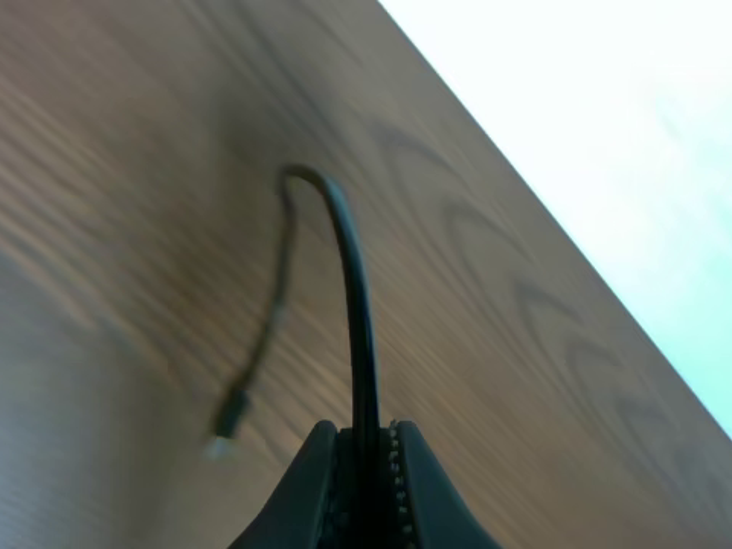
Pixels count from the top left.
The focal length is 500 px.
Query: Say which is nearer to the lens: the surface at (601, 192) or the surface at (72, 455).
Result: The surface at (72, 455).
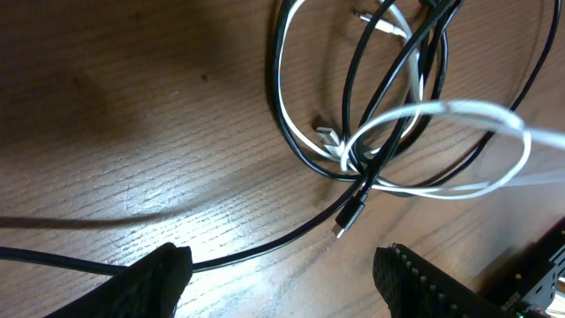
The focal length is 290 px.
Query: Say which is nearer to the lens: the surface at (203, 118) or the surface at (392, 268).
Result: The surface at (392, 268).
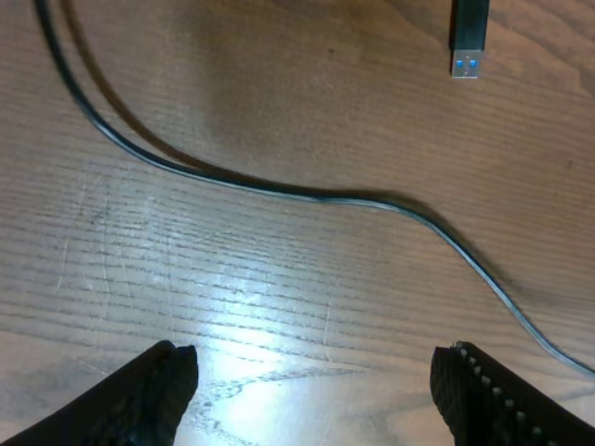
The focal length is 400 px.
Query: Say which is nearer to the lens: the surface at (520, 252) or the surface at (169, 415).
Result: The surface at (169, 415).
